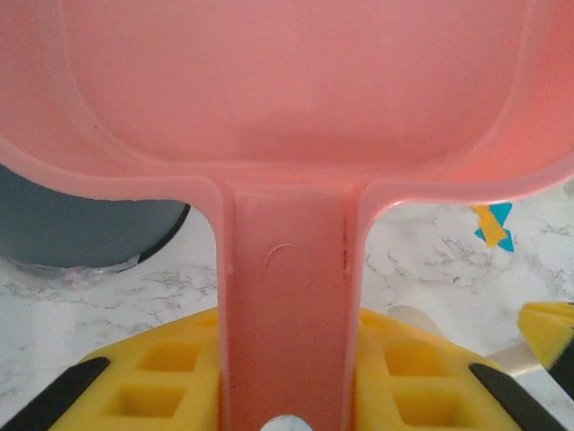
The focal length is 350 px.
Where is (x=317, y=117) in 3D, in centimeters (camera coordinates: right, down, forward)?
(0.8, -2.7, 9.5)

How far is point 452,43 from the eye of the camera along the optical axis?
0.300 ft

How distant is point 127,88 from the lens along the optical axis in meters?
0.09

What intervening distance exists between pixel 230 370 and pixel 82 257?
0.975 feet

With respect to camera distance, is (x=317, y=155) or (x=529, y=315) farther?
(x=529, y=315)

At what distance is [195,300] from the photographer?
37.8 centimetres

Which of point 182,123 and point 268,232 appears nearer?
point 268,232

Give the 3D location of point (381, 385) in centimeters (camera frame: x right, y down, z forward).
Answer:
(1.6, 3.0, 6.1)

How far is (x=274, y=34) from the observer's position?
0.09 metres

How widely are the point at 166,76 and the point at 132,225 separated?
0.760 ft

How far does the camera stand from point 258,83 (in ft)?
0.31

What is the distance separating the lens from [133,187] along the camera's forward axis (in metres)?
0.06

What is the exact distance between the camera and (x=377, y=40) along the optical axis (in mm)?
92

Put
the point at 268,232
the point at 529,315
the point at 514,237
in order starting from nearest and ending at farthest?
1. the point at 268,232
2. the point at 529,315
3. the point at 514,237

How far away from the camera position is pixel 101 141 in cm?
9.1

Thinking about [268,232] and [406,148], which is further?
[406,148]

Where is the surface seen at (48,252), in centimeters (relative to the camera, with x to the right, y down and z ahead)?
(-19.6, 3.0, 28.5)

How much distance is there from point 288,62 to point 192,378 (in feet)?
0.26

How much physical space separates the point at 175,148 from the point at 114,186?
0.04m

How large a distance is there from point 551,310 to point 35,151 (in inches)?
12.74

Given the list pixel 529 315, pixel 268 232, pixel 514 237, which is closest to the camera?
pixel 268 232

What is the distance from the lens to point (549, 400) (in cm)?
45.6

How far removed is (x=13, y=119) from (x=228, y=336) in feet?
0.20
